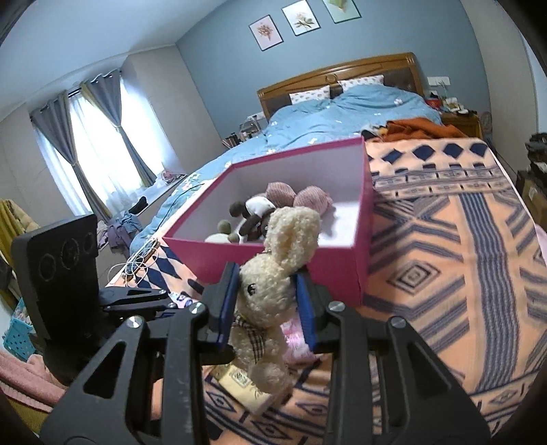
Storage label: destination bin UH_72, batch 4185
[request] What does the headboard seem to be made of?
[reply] Wood
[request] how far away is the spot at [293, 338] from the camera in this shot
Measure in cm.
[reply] roughly 17.8 cm
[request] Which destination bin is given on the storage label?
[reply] UH_72
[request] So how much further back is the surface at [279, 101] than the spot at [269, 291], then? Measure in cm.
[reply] roughly 199.0 cm
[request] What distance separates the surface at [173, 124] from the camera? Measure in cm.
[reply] roughly 233.7 cm
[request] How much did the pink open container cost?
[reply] I can't tell its price from the photo.
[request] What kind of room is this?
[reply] A bedroom
